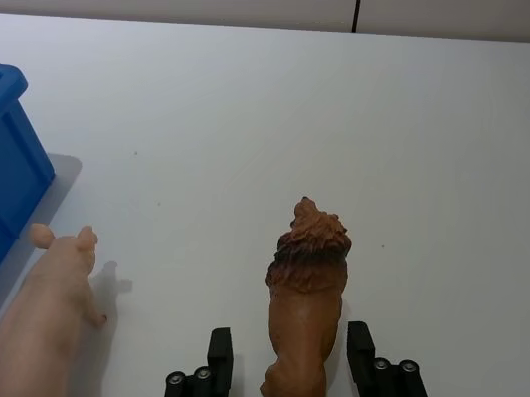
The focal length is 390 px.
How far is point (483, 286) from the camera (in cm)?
22.3
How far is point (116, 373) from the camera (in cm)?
18.6
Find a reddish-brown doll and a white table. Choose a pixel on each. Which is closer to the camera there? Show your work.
Reddish-brown doll: at (305, 299), depth ≈ 17.0 cm
White table: at (479, 179), depth ≈ 28.0 cm
Depths: 17.0 < 28.0
Closer: reddish-brown doll
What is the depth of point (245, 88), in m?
0.346
